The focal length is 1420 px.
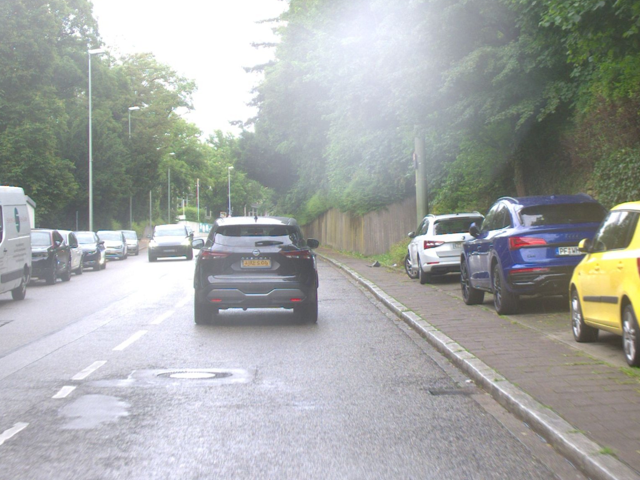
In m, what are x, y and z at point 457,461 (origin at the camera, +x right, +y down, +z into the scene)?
(0.87, 1.39, 9.00)

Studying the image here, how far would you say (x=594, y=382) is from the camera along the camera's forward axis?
1234 centimetres

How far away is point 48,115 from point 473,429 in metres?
65.4

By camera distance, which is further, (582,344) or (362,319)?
(362,319)

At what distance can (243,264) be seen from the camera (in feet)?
65.7

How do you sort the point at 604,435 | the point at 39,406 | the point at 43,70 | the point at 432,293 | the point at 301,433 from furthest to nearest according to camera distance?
1. the point at 43,70
2. the point at 432,293
3. the point at 39,406
4. the point at 301,433
5. the point at 604,435

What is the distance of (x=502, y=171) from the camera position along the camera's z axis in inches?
1460

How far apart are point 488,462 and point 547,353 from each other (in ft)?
20.1

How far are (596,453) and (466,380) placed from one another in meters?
5.08

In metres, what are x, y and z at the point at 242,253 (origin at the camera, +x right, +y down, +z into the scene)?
(-1.09, 0.19, 19.99)

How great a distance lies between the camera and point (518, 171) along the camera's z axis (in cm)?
3648

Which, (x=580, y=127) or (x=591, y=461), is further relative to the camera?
(x=580, y=127)

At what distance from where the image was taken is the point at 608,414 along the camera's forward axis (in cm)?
1026

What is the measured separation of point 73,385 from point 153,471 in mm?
5025

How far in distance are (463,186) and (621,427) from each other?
109 ft

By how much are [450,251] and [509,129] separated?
828 cm

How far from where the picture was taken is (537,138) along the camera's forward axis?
3416cm

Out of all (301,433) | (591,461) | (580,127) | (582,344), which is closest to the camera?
(591,461)

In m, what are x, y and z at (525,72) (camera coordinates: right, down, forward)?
(4.41, -3.58, 30.59)

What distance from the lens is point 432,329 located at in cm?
1905

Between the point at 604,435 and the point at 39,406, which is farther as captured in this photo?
the point at 39,406

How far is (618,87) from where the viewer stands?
2546cm

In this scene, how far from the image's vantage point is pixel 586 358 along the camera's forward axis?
14089 millimetres
